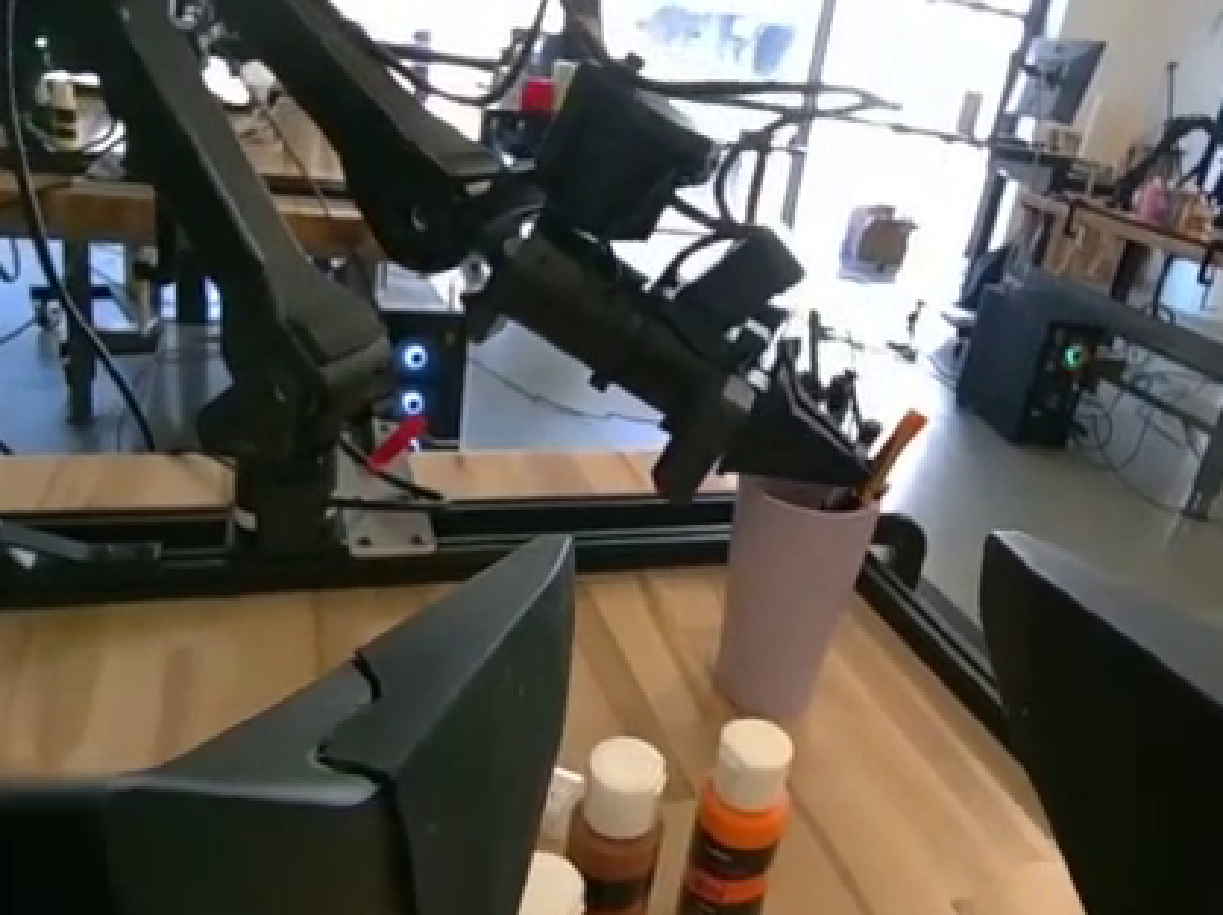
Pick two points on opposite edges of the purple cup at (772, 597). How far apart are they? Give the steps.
Physical span ~ 6.2 cm
Endpoints: (728, 589), (843, 612)
Apparent span = sqrt((843 - 728)**2 + (612 - 589)**2) = 117 px
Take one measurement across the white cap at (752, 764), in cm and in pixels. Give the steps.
Physical span ~ 3.3 cm
Endpoints: (743, 810), (762, 718)
Apparent span = sqrt((762 - 743)**2 + (810 - 718)**2) = 94 px
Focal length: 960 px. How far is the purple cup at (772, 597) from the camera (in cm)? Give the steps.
Distance from the camera = focal length * physical span / apparent span = 960 * 6.2 / 117 = 50.9 cm
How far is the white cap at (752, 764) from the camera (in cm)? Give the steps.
Distance from the camera = focal length * physical span / apparent span = 960 * 3.3 / 94 = 33.7 cm
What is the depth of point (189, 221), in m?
0.50
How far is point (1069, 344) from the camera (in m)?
3.45
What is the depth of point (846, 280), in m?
5.18
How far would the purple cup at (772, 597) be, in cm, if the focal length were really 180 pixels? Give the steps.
Distance from the camera = focal length * physical span / apparent span = 180 * 6.2 / 117 = 9.5 cm
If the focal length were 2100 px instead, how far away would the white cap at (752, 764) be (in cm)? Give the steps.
Distance from the camera = focal length * physical span / apparent span = 2100 * 3.3 / 94 = 73.7 cm
